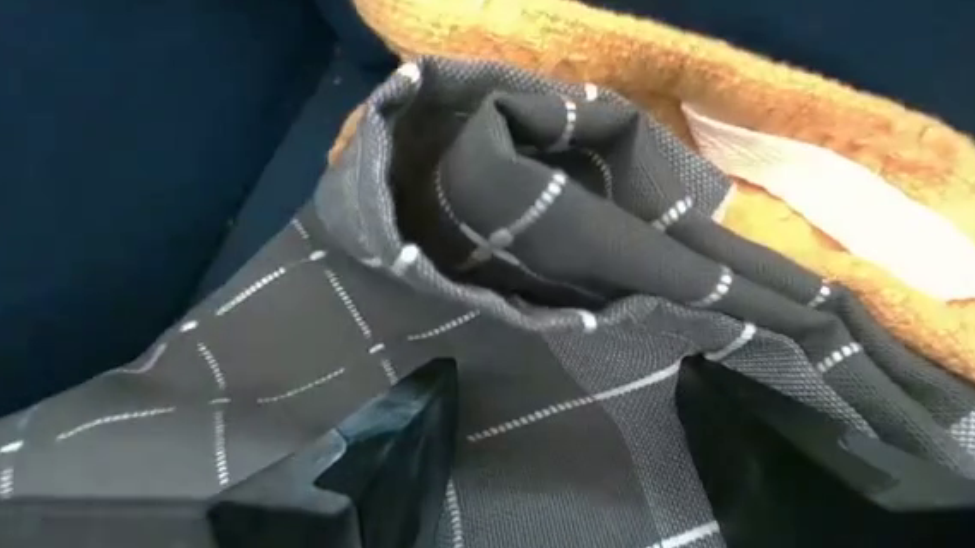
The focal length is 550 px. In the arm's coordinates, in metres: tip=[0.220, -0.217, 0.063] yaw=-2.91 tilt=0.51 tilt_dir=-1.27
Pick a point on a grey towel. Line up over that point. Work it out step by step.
Grey towel: pixel (538, 331)
Spot straight below the gripper: (570, 387)
Gap right in the picture ≈ -0.007 m
Gap up in the picture ≈ 0.011 m
Picture right, in the arm's axes = (cos(yaw), sin(yaw)) = (cos(-2.91), sin(-2.91)) = (-0.973, -0.230)
Picture up, in the arm's axes = (-sin(yaw), cos(yaw)) = (0.230, -0.973)
Move = gap right × picture right + gap up × picture up = -0.007 × (-0.973, -0.230) + 0.011 × (0.230, -0.973) = (0.009, -0.009) m
New position = tip + move = (0.220, -0.217) + (0.009, -0.009) = (0.229, -0.226) m
Length of the move = √(0.009² + (-0.009)²) = 0.013 m
Lined up to begin with (within 0.02 m)? 0.013 < 0.02, so yes
